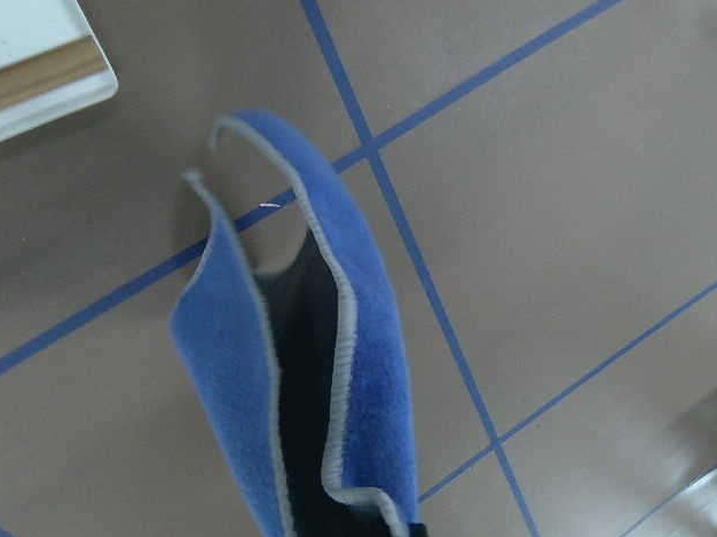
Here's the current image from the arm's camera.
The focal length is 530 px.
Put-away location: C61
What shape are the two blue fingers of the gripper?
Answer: They are long and curved, narrowing to thin tips.
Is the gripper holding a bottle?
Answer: No, there is nothing between its fingers.
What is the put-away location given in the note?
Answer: The put-away location is C61.
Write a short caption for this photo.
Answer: A soft blue gripper with pale edges reaches over a tiled floor with blue lines between the tiles.
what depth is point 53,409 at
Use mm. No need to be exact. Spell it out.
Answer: three hundred eighty-seven millimetres
